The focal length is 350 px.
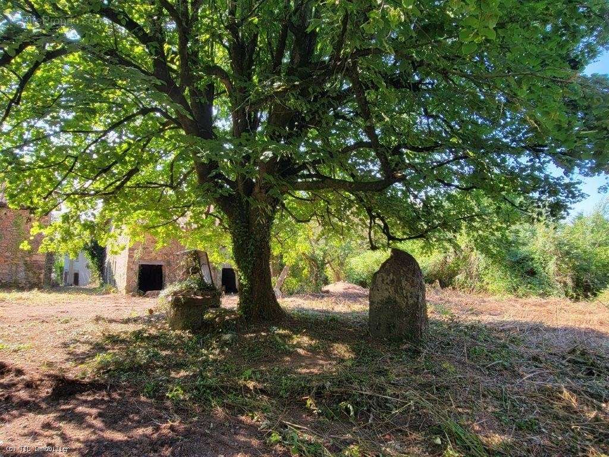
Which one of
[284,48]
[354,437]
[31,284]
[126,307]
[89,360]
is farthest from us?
[31,284]

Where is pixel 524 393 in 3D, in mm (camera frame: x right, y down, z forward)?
(2918, 2185, 4629)

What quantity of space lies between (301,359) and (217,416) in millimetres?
2099

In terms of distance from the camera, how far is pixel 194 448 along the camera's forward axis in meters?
3.30

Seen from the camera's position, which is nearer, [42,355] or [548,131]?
[548,131]

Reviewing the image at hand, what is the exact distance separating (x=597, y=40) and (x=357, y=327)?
6.42m

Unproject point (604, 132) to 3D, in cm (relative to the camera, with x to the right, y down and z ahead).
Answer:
(320, -102, 373)

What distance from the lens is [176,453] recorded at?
320 centimetres

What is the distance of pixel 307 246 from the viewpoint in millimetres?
14922

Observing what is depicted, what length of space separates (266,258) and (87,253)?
24.8 meters

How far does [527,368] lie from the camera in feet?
18.2

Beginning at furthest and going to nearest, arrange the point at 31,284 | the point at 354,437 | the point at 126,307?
the point at 31,284 → the point at 126,307 → the point at 354,437

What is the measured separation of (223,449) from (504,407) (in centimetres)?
335

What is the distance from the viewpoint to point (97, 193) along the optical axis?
7.61 m

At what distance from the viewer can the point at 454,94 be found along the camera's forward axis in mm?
4859

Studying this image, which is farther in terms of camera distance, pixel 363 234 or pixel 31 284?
pixel 31 284

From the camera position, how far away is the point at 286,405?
170 inches

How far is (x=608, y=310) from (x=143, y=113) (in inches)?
579

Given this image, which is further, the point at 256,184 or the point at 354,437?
the point at 256,184

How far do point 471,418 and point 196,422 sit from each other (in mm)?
3077

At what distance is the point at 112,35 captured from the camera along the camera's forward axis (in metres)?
5.95

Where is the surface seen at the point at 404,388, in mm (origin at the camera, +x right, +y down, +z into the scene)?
(1295, 2083, 4543)

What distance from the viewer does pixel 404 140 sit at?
5.89m
